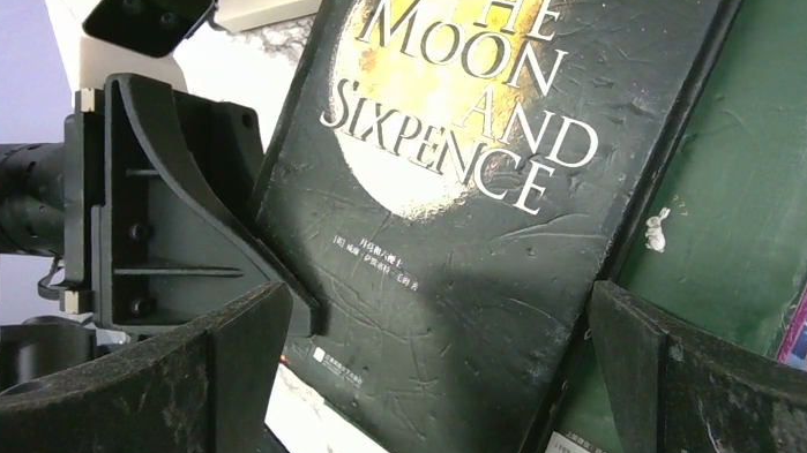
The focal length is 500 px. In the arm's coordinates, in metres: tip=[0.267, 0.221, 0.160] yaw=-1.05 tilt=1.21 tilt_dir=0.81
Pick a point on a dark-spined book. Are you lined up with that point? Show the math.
Dark-spined book: at (500, 76)
Going straight down, the gripper lands at: (469, 295)
Error right in the image ≈ 0.020 m
Error up in the image ≈ 0.068 m
Image right, in the arm's axes = (cos(yaw), sin(yaw)) = (cos(-1.05), sin(-1.05)) = (0.498, -0.867)
Image up, in the arm's axes = (-sin(yaw), cos(yaw)) = (0.867, 0.498)
Move = error right · image right + error up · image up = 0.020 · (0.498, -0.867) + 0.068 · (0.867, 0.498) = (0.069, 0.017) m
New position = tip + move = (0.267, 0.221) + (0.069, 0.017) = (0.336, 0.238) m
Length of the move = √(0.069² + 0.017²) = 0.071 m
Lined up (within 0.02 m)? 0.071 ≥ 0.02, so no
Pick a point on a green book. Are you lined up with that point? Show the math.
Green book: at (776, 133)
Going straight down, the gripper lands at: (469, 295)
Error right in the image ≈ 0.090 m
Error up in the image ≈ 0.042 m
Image right, in the arm's axes = (cos(yaw), sin(yaw)) = (cos(-1.05), sin(-1.05)) = (0.498, -0.867)
Image up, in the arm's axes = (-sin(yaw), cos(yaw)) = (0.867, 0.498)
Move = error right · image right + error up · image up = 0.090 · (0.498, -0.867) + 0.042 · (0.867, 0.498) = (0.081, -0.057) m
New position = tip + move = (0.267, 0.221) + (0.081, -0.057) = (0.348, 0.164) m
Length of the move = √(0.081² + (-0.057)²) = 0.099 m
Lined up (within 0.02 m)? 0.099 ≥ 0.02, so no
